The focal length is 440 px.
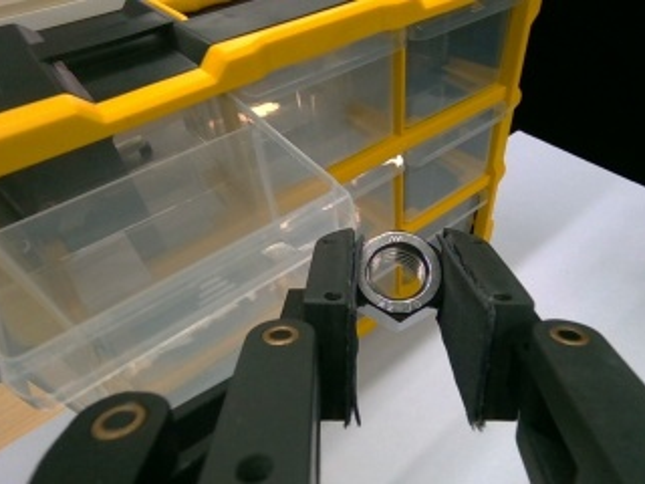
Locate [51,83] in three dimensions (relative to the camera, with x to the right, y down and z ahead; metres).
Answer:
(-0.118, -0.069, 0.199)

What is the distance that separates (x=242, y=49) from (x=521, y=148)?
565 mm

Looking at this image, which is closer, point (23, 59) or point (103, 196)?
point (103, 196)

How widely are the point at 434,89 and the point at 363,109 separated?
0.230ft

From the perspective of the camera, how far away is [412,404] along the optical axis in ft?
1.30

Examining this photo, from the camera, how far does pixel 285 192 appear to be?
8.11 inches

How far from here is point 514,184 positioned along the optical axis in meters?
0.60

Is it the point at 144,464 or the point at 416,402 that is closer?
the point at 144,464

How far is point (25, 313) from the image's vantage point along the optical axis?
0.17 meters

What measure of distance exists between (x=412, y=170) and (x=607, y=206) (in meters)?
0.36

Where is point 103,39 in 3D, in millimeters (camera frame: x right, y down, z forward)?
(-114, -107, 237)

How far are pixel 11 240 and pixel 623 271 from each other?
21.53 inches

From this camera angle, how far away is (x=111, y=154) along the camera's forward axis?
21.3 cm

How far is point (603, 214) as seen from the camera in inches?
21.02

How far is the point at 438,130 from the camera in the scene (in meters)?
0.34

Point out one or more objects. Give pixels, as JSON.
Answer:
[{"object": "pulled-out clear drawer", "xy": [156, 251]}, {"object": "steel hex nut", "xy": [400, 277]}]

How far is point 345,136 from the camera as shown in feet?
0.97

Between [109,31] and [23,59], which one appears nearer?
[23,59]
